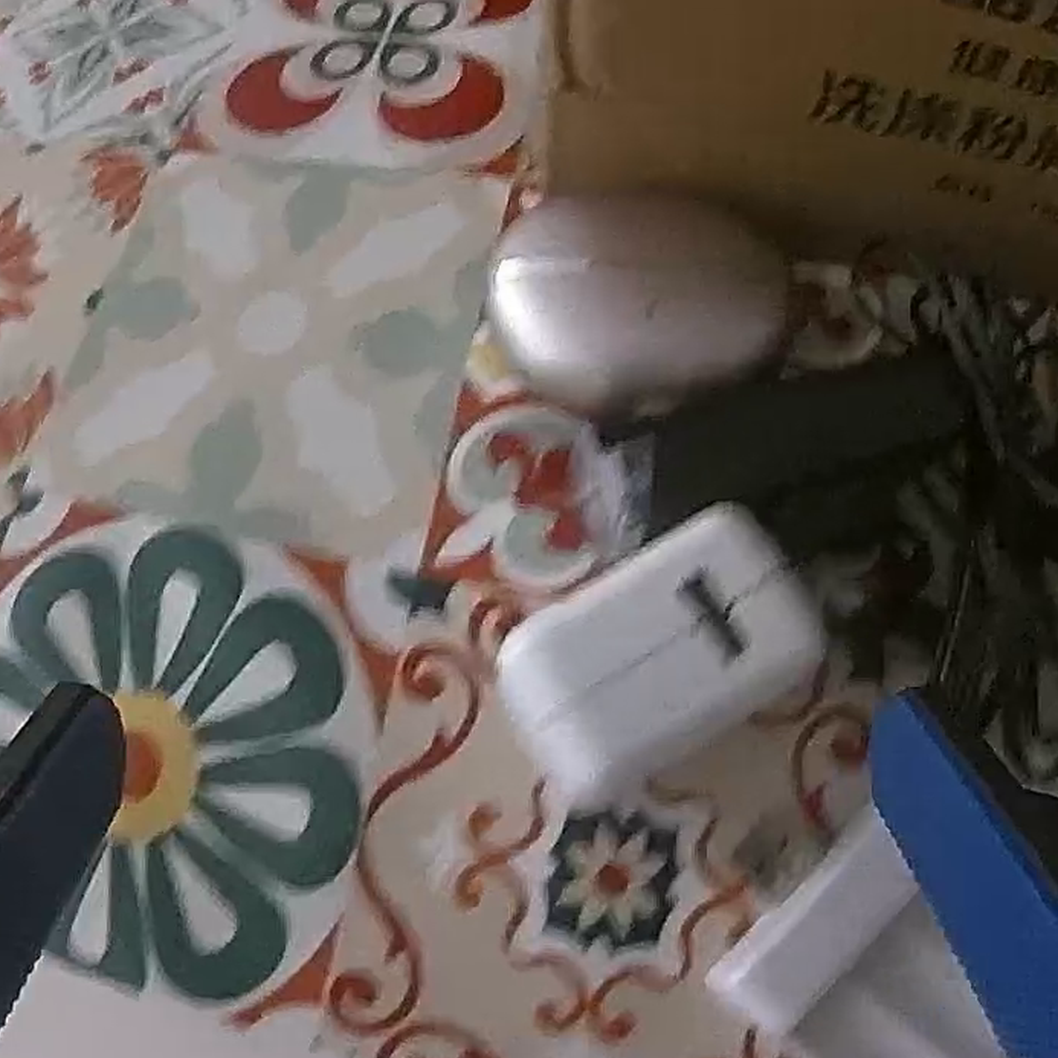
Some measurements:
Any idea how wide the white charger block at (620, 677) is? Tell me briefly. 2.8 cm wide.
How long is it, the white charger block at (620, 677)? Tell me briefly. close to 4.6 cm
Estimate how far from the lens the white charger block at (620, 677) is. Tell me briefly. It's 12.5 cm away.
